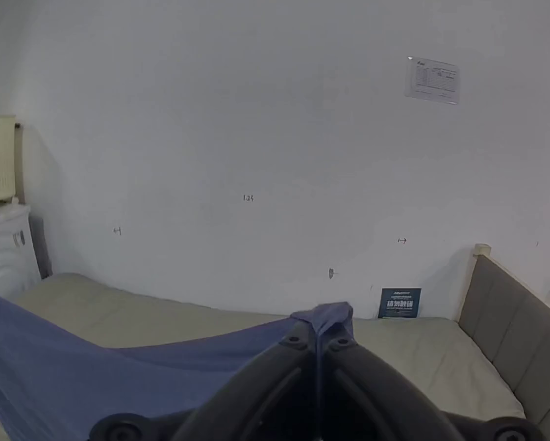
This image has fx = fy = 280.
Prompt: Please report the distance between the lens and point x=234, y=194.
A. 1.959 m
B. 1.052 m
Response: B

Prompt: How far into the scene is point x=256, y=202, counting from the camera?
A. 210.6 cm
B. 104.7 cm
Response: B

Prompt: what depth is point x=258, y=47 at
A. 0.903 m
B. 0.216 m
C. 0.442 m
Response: A

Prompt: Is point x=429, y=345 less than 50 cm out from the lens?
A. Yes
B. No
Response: B

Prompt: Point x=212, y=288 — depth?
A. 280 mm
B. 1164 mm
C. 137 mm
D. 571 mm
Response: B

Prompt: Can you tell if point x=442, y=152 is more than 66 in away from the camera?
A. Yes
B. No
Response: B

